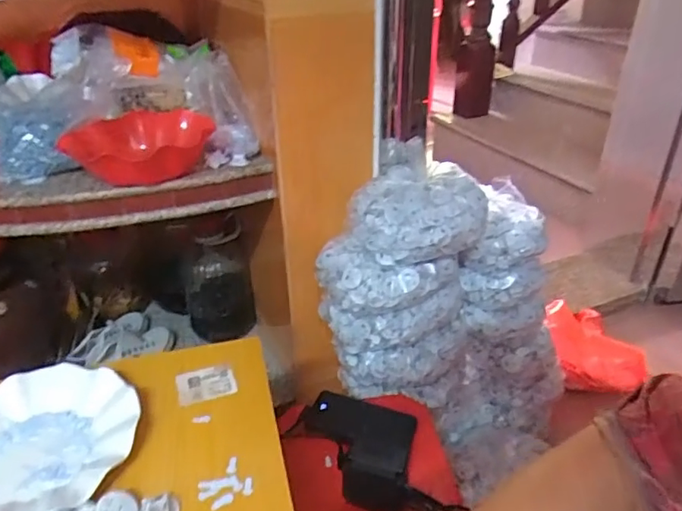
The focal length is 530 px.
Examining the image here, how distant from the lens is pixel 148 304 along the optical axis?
4.552 ft

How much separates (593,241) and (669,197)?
0.400m

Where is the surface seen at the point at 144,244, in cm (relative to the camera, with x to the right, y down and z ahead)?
(-46.6, -2.6, 124.7)

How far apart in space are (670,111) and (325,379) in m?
1.331

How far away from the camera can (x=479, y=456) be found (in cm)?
96.0

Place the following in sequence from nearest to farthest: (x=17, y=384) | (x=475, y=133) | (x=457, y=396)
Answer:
(x=17, y=384) → (x=457, y=396) → (x=475, y=133)

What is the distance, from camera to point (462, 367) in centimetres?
102.7

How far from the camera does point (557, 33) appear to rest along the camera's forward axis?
2.186 metres

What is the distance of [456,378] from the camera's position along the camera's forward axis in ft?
3.296

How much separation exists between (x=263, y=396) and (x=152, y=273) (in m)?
0.877

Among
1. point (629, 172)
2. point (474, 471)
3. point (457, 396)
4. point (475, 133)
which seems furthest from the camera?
point (475, 133)

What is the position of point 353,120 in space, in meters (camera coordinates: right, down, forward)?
(0.025, -0.274, 1.069)

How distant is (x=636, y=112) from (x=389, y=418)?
50.48 inches

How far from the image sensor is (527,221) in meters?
0.867

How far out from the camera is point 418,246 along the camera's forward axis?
0.781 m

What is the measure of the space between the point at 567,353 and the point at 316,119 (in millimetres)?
750

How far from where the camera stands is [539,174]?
1898 millimetres

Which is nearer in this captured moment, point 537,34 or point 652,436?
point 652,436

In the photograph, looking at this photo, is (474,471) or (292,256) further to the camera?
(292,256)

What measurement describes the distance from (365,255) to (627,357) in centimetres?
74.1

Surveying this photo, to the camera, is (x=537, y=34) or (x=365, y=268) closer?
(x=365, y=268)

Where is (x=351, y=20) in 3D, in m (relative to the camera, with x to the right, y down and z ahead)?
(0.018, -0.390, 0.875)

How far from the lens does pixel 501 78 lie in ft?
7.482
